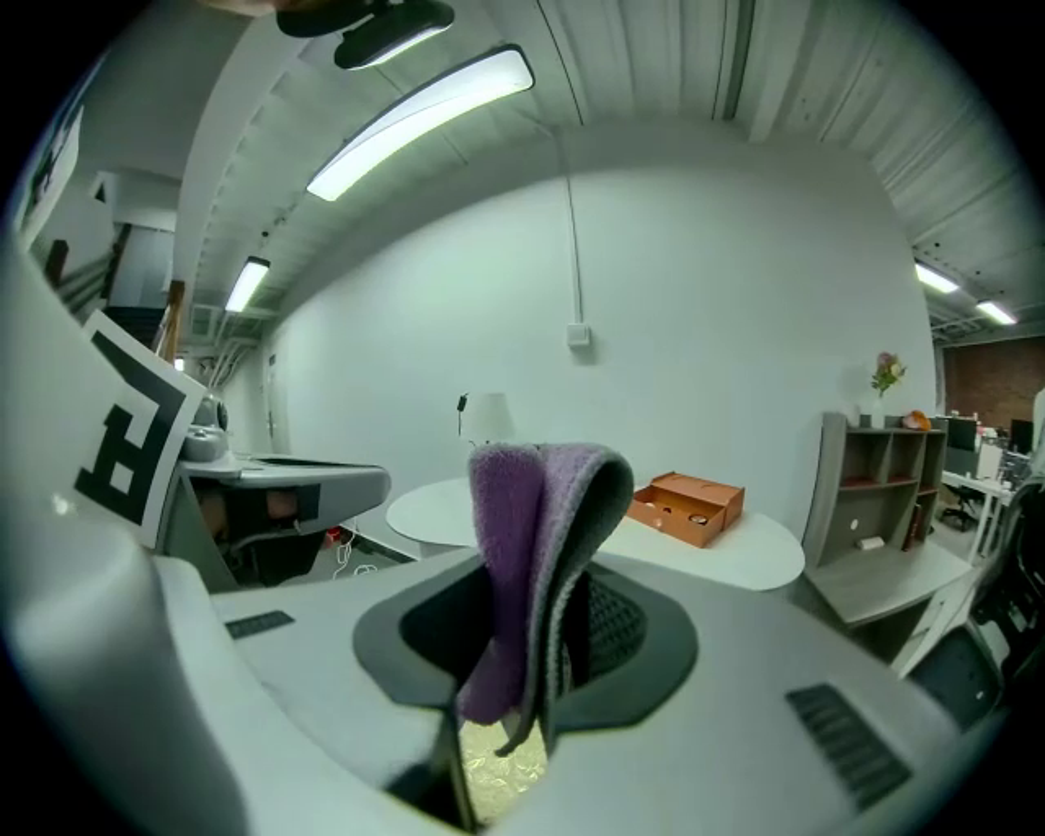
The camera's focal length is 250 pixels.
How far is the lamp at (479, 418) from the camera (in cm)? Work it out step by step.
Real size ≈ 18.9 cm
Edges: (461, 418), (510, 418)
Apparent size = 510 - 461 = 49 px
Depth = focal length · real size / apparent size = 250 · 18.9 / 49 = 96.4 cm
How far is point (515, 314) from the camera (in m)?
1.078
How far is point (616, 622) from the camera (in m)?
0.061
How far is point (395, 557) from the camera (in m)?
1.507
